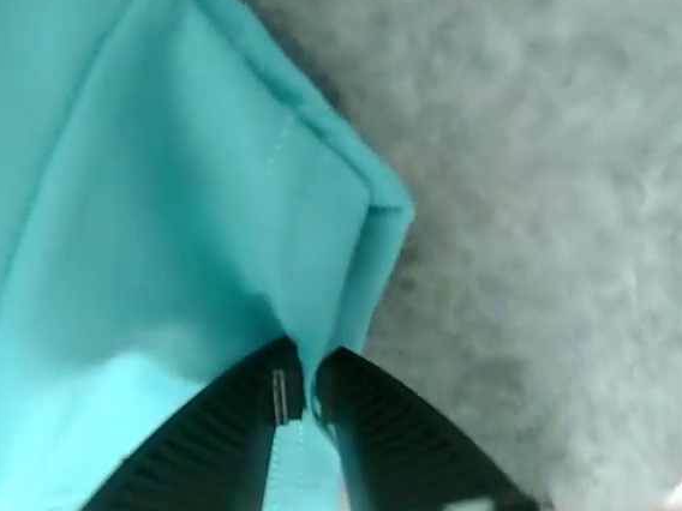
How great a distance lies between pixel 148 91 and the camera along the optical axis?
9.0 centimetres

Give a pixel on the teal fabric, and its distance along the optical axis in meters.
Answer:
(137, 214), 0.102 meters

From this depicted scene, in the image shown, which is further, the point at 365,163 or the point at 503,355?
the point at 503,355

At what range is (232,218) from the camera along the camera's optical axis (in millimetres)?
104

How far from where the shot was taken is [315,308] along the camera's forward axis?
0.382 feet

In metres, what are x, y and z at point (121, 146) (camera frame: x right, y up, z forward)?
(-0.038, 0.019, 0.094)

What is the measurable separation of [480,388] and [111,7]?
0.409ft

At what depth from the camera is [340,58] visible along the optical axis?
9.2 centimetres

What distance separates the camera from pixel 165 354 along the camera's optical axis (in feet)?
0.392

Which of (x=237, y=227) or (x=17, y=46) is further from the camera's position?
(x=237, y=227)

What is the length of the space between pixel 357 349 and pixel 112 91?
74 mm

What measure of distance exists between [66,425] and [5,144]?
6.8 cm

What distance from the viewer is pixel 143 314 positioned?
0.373 ft

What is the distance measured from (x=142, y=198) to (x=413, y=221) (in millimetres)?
54

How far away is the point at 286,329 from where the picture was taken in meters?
0.120

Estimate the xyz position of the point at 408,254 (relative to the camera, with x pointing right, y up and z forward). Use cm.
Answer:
(1.5, 0.0, 12.1)

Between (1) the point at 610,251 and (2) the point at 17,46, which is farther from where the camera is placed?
(1) the point at 610,251

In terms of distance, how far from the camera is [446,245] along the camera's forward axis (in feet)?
0.398
